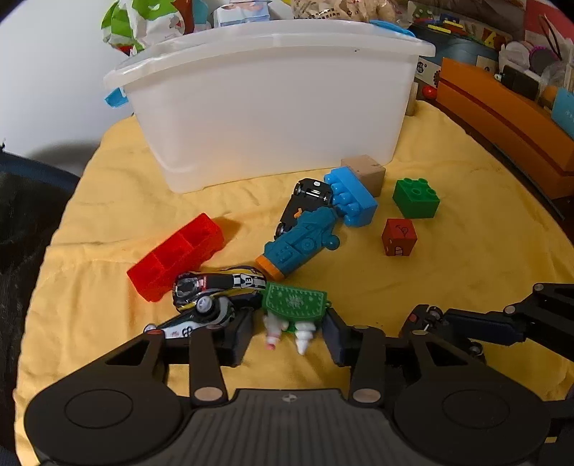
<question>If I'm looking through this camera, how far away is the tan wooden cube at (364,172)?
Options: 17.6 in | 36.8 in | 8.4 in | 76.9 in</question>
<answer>8.4 in</answer>
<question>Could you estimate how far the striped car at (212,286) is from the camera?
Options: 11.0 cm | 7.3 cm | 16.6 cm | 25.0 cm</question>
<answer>16.6 cm</answer>
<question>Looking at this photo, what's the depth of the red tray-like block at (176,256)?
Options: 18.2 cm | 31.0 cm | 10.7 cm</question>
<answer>18.2 cm</answer>
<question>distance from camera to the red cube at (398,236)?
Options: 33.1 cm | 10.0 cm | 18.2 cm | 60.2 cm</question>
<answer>18.2 cm</answer>
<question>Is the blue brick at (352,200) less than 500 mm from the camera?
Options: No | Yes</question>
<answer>Yes</answer>
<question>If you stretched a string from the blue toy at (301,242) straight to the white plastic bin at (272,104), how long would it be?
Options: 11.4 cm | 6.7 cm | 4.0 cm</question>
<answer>11.4 cm</answer>
